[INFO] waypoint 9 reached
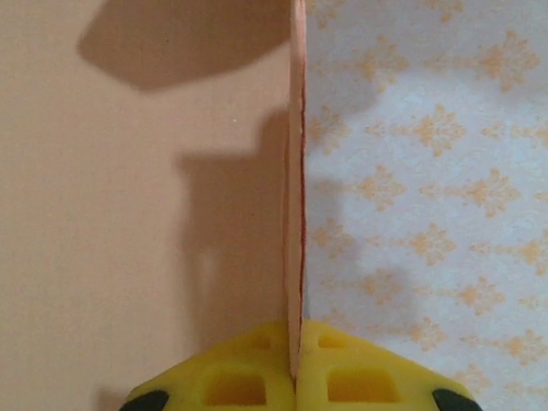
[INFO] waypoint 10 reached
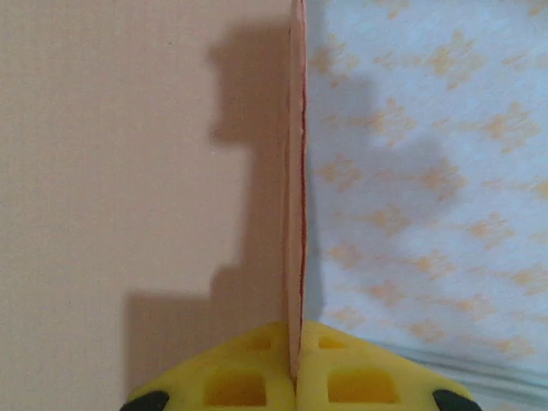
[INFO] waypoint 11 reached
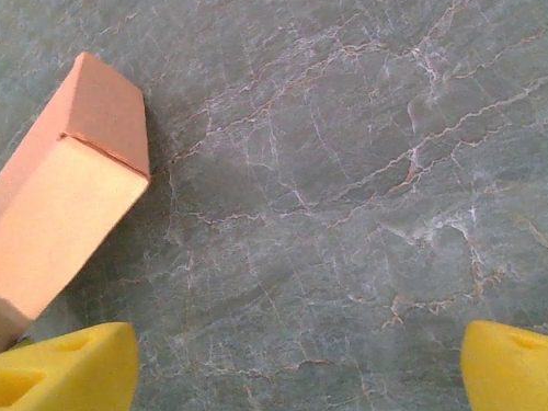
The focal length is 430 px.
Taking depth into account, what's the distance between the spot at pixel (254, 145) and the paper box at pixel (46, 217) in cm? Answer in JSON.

{"value_cm": 9.9}

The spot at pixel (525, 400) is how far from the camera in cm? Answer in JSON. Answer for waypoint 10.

{"value_cm": 62.4}

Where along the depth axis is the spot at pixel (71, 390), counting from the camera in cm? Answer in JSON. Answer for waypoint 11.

{"value_cm": 7.3}

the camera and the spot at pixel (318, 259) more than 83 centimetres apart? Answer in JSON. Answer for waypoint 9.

{"value": false}

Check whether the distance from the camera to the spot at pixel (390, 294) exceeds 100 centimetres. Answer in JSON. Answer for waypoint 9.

{"value": false}

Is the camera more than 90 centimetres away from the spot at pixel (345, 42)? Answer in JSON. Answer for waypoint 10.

{"value": false}

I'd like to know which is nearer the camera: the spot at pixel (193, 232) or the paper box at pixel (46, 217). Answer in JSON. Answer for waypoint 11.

{"value": "paper box at pixel (46, 217)"}

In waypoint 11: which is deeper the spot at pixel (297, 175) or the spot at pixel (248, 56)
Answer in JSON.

{"value": "spot at pixel (248, 56)"}

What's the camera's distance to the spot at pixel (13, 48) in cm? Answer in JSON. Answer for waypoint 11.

{"value_cm": 40.1}

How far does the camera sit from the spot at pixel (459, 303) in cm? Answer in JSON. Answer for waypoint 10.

{"value_cm": 60.6}

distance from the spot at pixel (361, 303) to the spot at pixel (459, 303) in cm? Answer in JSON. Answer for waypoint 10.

{"value_cm": 14.7}

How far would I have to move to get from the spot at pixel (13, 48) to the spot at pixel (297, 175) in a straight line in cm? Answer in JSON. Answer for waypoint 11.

{"value_cm": 35.2}

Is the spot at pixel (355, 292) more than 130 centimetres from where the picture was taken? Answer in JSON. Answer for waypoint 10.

{"value": false}

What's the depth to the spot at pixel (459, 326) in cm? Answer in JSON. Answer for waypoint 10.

{"value_cm": 63.5}

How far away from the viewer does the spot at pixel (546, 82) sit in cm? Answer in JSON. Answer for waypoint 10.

{"value_cm": 38.9}

